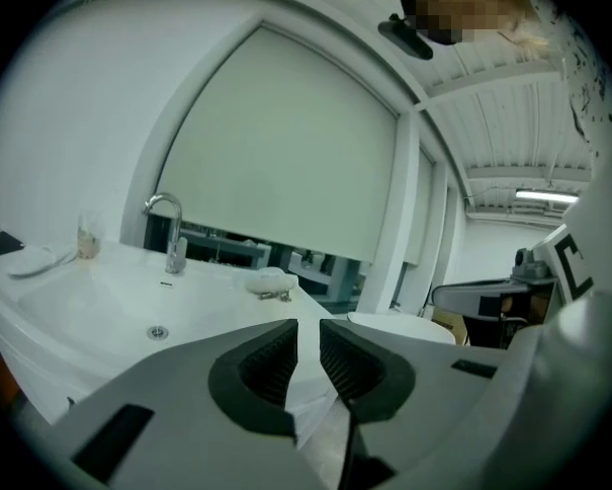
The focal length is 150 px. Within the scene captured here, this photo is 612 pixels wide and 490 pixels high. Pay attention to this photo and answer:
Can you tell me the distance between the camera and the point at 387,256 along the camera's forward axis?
47.52 inches

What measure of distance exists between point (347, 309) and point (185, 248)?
1.487m

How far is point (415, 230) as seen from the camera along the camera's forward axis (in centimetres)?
163.6

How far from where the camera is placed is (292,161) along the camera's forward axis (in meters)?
0.820

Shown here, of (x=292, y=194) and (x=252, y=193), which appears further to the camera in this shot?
(x=292, y=194)

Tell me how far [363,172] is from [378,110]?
78.4 centimetres

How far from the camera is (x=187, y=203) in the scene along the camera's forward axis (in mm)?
607

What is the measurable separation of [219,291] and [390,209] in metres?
1.415

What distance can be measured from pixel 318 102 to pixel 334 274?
1.611m

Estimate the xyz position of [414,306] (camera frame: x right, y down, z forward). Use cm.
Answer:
(146.2, 83.1, 172.7)

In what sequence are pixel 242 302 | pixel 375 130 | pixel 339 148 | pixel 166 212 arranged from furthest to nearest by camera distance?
1. pixel 375 130
2. pixel 339 148
3. pixel 166 212
4. pixel 242 302

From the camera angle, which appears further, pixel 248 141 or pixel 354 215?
pixel 354 215

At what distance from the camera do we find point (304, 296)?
0.594 metres

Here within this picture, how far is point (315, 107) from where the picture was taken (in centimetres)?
82.4

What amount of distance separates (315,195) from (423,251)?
5.993 feet

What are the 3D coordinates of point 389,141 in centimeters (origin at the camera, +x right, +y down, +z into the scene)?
(83.4, -103.3, 122.8)

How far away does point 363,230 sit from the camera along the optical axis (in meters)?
1.177

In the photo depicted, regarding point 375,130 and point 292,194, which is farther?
point 375,130

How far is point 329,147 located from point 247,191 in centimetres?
62.8

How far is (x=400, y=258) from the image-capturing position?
123.1cm

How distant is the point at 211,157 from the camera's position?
2.037 ft

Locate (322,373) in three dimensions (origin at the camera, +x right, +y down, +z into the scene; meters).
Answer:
(0.029, 0.227, 0.223)

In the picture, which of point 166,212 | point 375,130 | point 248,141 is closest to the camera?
point 166,212
